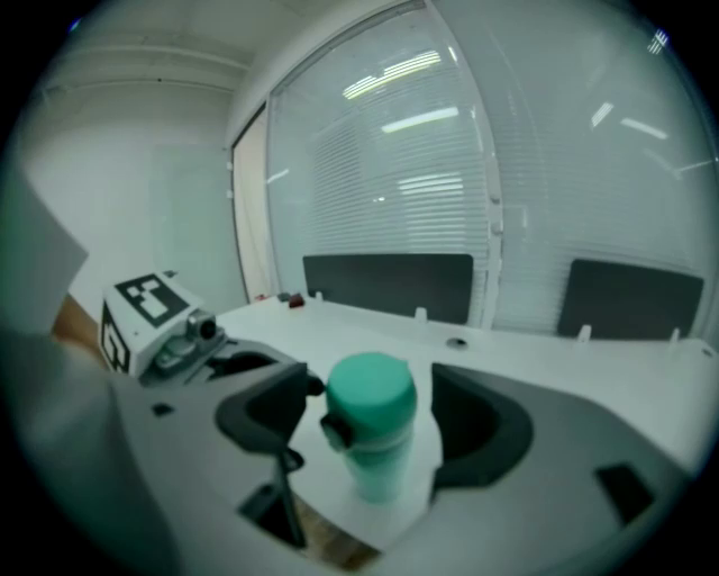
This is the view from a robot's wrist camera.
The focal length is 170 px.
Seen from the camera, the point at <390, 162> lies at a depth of 54.9 centimetres.
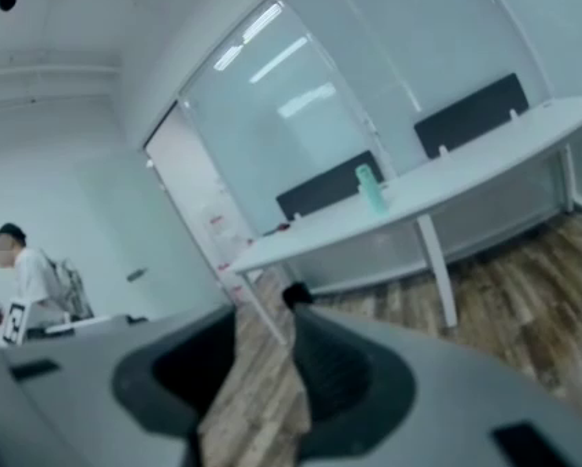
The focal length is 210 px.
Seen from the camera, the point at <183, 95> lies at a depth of 154.4 centimetres.
